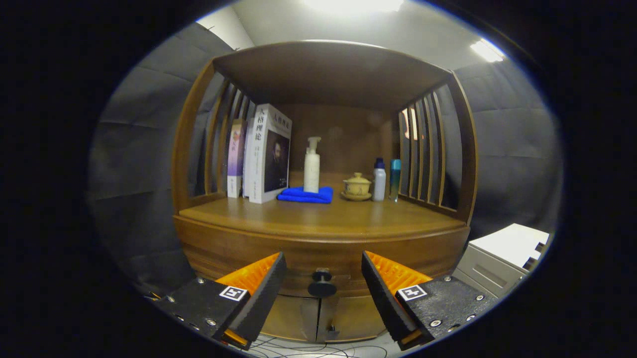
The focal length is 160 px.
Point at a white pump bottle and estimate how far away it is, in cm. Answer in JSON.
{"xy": [312, 158], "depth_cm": 43.9}
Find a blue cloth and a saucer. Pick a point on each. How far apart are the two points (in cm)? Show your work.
Blue cloth: at (292, 194), depth ≈ 40.8 cm
Saucer: at (357, 198), depth ≈ 42.9 cm
Difference in the image plane ≈ 16.8 cm
Depth difference = 42.9 - 40.8 = 2.1 cm
Total distance = √(difference in the image plane² + depth difference²) = √(16.8² + 2.1²) = 16.9 cm
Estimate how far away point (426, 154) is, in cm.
37.8
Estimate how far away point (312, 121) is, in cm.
52.8
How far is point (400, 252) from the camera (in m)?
0.198
